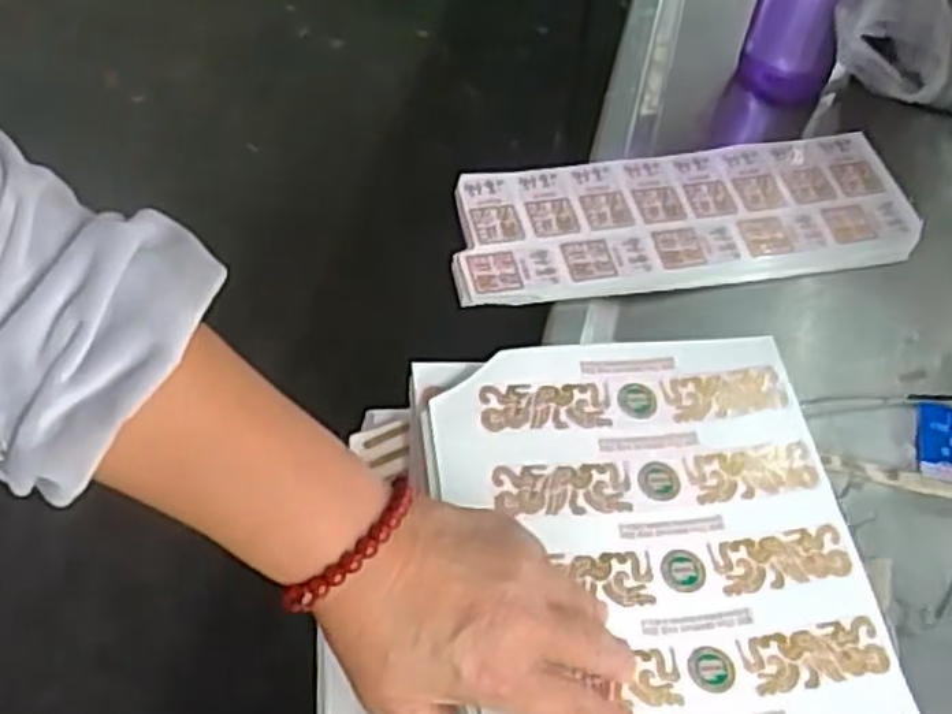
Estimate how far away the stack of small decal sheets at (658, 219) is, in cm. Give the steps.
Edges: (450, 264), (919, 216)
Actual size ≈ 32.5 cm
Apparent size = √((919 − 450)² + (264 − 216)²) = 471 px
Focal length ≈ 960 px
Distance = focal length × actual size / apparent size = 960 × 32.5 / 471 = 66.2 cm
